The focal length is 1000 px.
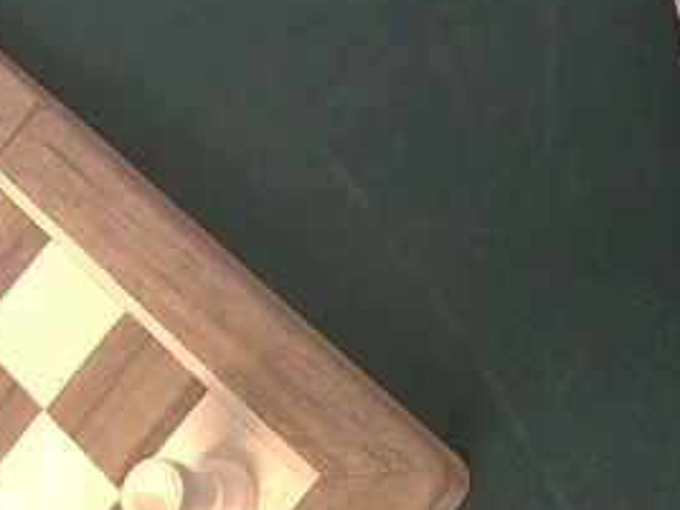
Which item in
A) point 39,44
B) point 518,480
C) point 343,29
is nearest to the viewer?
point 518,480

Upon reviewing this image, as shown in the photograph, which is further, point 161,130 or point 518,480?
point 161,130

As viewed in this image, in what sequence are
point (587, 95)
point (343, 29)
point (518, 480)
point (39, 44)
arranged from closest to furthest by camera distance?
point (518, 480) < point (587, 95) < point (343, 29) < point (39, 44)

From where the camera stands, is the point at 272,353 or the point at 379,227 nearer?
the point at 272,353

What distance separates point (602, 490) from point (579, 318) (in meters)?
0.039

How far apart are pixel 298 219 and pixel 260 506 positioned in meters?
0.077

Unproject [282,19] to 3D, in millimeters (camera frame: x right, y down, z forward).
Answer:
(-15, -64, 275)

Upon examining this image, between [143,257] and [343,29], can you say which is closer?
[143,257]

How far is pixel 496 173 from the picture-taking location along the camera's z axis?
9.56 inches

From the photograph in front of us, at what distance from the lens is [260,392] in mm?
220

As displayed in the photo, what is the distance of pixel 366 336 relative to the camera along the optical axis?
242 millimetres

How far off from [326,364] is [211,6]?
11.9cm

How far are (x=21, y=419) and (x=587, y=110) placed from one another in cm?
15.4

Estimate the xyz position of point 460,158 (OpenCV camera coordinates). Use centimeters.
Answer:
(3.0, -2.4, 24.7)

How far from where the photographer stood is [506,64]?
250 mm

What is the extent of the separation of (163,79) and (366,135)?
0.064m

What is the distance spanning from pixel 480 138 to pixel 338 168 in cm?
3.7

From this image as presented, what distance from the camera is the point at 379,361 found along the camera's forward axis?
0.784 feet

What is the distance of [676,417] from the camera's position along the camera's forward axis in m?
0.214

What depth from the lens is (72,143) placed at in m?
0.255

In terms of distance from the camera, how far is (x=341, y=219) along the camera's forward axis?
253mm

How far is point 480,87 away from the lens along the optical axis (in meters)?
0.250

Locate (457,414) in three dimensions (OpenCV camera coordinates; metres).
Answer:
(0.028, 0.037, 0.229)
